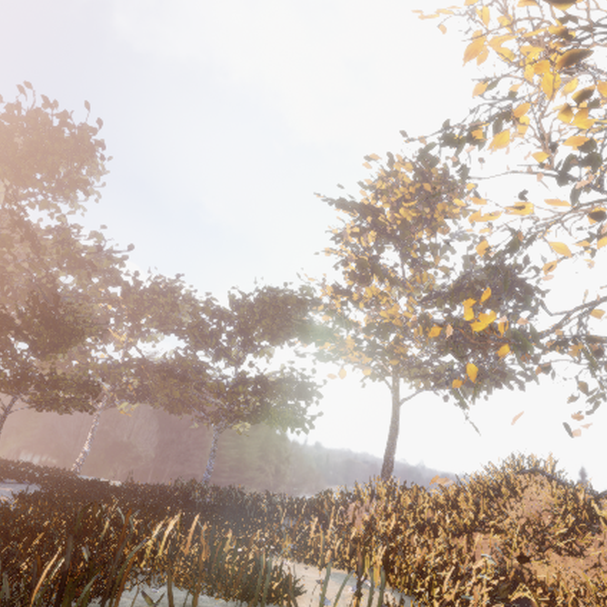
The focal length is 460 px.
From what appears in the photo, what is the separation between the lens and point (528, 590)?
1433cm

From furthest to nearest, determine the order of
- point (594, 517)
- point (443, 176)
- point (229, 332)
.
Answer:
point (443, 176), point (229, 332), point (594, 517)

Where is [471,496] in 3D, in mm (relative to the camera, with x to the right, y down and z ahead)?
(6696, 7654, 18148)

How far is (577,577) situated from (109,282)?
39023mm

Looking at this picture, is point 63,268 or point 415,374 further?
point 415,374

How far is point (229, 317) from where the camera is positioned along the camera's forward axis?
3902 centimetres

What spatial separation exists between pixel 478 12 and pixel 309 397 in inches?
1203

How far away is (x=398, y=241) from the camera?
45113 millimetres

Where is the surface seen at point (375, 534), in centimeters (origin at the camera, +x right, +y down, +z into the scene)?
(273, 869, 1725)

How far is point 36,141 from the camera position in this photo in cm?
3482

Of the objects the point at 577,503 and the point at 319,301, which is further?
the point at 319,301

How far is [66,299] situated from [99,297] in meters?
21.7

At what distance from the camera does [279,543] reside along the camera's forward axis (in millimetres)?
14344

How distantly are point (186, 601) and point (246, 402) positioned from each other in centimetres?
2910

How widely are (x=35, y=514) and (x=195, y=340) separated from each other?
89.7 ft

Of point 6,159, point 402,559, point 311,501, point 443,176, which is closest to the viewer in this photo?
point 402,559

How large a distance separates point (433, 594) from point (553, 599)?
182 inches

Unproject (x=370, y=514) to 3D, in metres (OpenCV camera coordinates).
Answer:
(2.72, 8.59, 18.67)

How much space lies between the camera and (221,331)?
4020cm

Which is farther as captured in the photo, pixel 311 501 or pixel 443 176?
pixel 443 176

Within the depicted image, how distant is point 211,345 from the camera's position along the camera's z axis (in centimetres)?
4055

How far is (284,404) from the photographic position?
1528 inches

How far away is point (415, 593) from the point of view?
1177 cm
